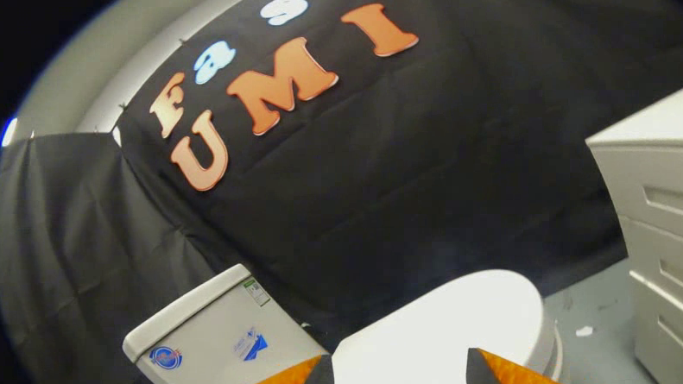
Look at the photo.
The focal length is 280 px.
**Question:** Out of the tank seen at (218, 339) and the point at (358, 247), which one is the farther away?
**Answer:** the point at (358, 247)

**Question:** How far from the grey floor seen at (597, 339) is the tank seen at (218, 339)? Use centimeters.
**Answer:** 117.4 cm

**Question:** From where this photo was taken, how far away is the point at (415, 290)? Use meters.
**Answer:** 1.166 m

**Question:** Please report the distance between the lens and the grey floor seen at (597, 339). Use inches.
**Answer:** 19.9 in

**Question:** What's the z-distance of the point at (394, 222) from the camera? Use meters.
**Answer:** 1.120 m

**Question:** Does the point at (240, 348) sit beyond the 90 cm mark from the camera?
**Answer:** no

